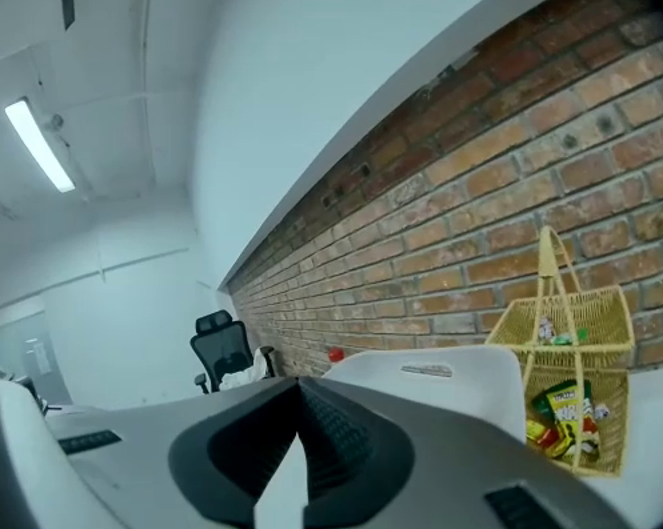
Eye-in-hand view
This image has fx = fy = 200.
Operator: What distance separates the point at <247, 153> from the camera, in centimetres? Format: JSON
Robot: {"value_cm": 74.3}
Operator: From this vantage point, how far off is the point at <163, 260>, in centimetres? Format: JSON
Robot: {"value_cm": 205.4}
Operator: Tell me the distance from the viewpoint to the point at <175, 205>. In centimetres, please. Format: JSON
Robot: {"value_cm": 229.6}
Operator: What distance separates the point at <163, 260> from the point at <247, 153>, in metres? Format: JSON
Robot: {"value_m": 2.260}
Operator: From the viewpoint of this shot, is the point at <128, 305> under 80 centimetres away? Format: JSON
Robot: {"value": false}
